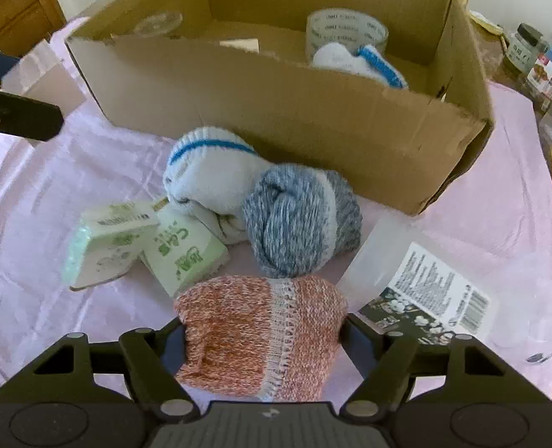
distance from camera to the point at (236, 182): 17cm
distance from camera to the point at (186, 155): 19cm
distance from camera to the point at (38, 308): 18cm
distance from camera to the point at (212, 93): 17cm
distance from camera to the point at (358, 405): 5cm
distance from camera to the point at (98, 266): 15cm
